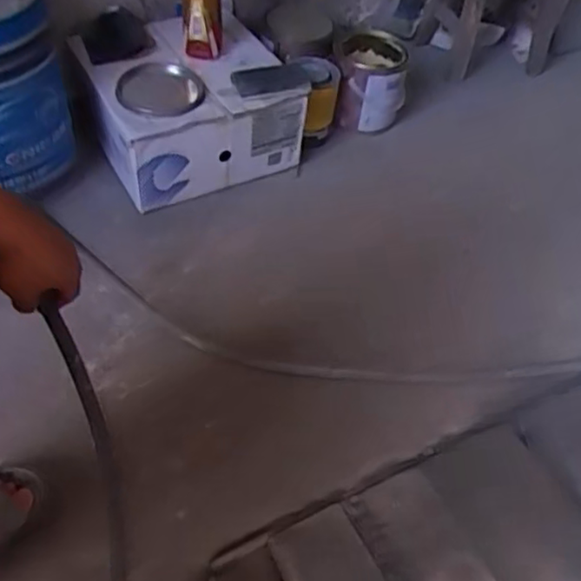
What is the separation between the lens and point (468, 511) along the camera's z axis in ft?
2.733

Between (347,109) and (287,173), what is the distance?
0.187 meters

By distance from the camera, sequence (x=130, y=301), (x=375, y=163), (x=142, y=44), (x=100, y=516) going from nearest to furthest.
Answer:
(x=100, y=516) → (x=130, y=301) → (x=142, y=44) → (x=375, y=163)

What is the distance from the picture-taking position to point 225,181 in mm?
1197

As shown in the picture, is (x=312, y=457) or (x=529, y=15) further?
(x=529, y=15)

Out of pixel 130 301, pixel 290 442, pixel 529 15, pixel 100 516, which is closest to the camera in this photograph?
pixel 100 516

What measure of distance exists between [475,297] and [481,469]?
303 millimetres

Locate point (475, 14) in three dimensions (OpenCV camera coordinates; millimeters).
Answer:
(414, -618, 1436)

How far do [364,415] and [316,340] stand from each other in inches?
5.67

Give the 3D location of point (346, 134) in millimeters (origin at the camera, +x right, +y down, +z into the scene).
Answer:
(115, -325, 1333)

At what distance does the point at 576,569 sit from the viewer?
0.808 meters

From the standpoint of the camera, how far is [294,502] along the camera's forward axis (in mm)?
831

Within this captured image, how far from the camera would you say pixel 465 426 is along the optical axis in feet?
3.106

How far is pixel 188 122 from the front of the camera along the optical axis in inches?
41.74

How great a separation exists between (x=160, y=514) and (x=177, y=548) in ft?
0.153

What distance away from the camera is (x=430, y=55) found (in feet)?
5.228

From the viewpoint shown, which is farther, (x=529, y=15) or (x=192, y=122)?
(x=529, y=15)

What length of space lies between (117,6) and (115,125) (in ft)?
0.991

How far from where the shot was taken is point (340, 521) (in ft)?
2.694

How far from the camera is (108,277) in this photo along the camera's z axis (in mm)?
1006

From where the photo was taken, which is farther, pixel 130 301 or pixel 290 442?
pixel 130 301

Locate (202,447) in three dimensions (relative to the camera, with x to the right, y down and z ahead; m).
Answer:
(-0.118, 0.212, 0.864)

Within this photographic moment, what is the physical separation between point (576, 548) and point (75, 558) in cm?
62.8
